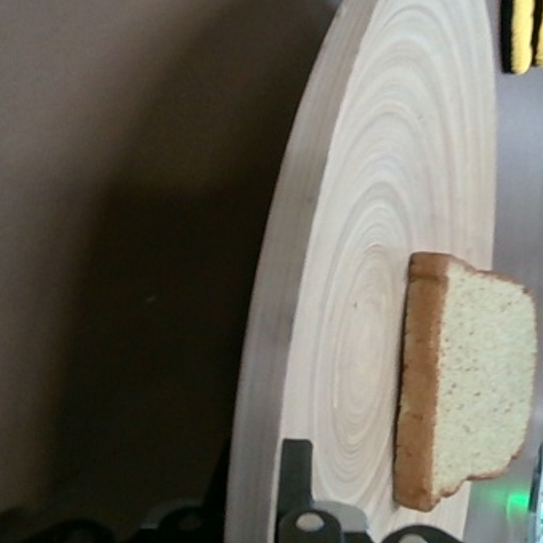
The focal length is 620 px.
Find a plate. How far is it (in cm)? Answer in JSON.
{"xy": [380, 204], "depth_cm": 23.3}
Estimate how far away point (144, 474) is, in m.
0.161
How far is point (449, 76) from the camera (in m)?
0.260
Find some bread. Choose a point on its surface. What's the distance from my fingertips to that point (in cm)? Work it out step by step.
Where the fingertips would meet: pixel (265, 475), depth ≈ 16.4 cm
Bread: pixel (468, 386), depth ≈ 29.9 cm
Ahead = object depth − fingertip depth = 29.9 − 16.4 = 13.5 cm
Right of the fingertips ≈ 8.9 cm
Down from the fingertips ≈ 0.8 cm
Total distance = √(ahead² + right² + down²) = √(13.5² + 8.9² + 0.8²) = 16.2 cm
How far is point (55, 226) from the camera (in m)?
0.130
